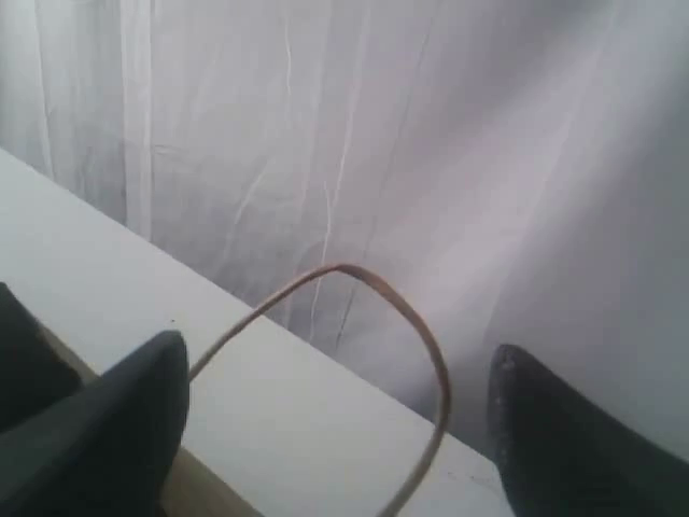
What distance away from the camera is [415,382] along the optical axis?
629 mm

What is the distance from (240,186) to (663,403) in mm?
503

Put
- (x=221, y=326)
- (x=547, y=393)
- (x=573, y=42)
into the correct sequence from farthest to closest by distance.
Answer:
(x=221, y=326)
(x=573, y=42)
(x=547, y=393)

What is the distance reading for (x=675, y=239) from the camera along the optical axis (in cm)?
41.3

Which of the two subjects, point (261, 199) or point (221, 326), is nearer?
point (221, 326)

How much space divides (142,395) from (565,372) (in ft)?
1.602

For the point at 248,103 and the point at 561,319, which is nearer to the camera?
the point at 561,319

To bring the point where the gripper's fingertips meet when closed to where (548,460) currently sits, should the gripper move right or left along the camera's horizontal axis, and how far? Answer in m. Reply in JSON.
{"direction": "right", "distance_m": 0.036}

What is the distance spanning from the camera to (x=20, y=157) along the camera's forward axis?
3.065 feet

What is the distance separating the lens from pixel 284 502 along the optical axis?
1.395 feet

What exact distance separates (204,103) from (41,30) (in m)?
0.318

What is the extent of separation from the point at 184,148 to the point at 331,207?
0.750ft

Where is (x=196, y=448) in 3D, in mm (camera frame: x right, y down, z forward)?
(-123, 179, 449)

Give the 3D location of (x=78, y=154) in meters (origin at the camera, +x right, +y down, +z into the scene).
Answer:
(-0.410, -0.126, 0.829)

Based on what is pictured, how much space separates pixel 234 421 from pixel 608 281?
34.8 cm

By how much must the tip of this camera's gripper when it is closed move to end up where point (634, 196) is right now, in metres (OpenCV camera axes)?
(0.231, -0.063, 0.304)

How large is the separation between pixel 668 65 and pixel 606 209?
11.6 centimetres

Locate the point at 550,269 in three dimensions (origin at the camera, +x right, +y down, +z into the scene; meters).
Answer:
(0.189, 0.031, 0.486)

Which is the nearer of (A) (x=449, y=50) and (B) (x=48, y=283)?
(A) (x=449, y=50)

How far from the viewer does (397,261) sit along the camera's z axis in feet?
1.943

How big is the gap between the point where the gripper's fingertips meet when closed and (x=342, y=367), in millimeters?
443

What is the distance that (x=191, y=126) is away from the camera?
68.2 cm

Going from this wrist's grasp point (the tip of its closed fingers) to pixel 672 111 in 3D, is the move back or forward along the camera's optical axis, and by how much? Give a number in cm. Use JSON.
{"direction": "forward", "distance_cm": 27.2}

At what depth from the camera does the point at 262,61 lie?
0.591 meters

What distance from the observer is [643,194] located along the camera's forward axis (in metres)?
0.419

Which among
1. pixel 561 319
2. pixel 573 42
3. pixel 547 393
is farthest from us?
pixel 561 319

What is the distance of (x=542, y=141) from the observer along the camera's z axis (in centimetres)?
46.3
